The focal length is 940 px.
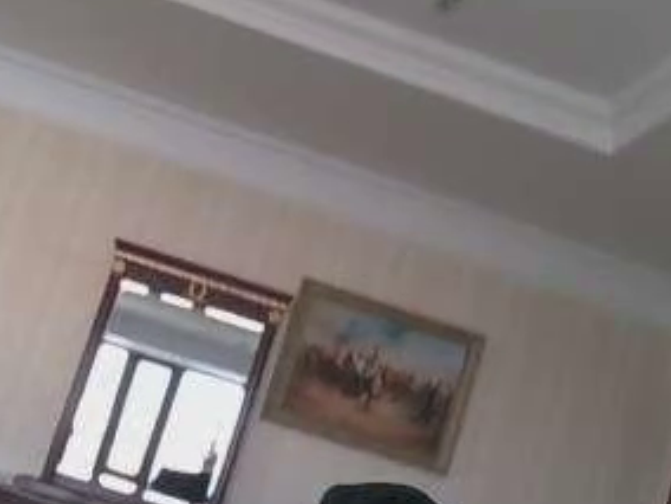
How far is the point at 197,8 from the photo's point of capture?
2918 mm

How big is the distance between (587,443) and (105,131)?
7.718 ft

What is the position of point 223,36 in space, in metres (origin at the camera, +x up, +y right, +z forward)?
(0.692, -0.367, 3.052)

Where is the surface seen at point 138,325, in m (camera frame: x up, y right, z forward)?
(-0.286, -0.773, 3.588)

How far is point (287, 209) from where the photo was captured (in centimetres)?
383.9

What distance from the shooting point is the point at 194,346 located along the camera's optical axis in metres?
3.616

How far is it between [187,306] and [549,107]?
1.542 m

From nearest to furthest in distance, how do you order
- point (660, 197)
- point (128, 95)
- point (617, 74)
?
point (617, 74) → point (660, 197) → point (128, 95)

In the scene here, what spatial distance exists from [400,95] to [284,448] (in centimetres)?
144.8

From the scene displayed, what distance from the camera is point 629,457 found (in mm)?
3896

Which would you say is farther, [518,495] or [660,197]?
[518,495]

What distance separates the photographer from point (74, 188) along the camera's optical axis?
3.696 m

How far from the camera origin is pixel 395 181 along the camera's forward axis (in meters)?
3.893

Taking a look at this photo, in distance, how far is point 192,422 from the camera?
3.561 metres

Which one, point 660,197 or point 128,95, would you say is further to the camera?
point 128,95

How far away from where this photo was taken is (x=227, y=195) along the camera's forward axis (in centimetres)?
380.5

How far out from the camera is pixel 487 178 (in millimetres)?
3586

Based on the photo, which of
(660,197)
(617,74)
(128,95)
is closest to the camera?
(617,74)

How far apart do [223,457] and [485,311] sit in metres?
1.240

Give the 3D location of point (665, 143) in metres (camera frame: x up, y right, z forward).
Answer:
(0.326, 0.995, 2.925)

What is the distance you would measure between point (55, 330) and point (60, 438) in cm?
42.8

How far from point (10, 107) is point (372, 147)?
4.770 ft

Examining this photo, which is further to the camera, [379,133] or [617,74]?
[379,133]
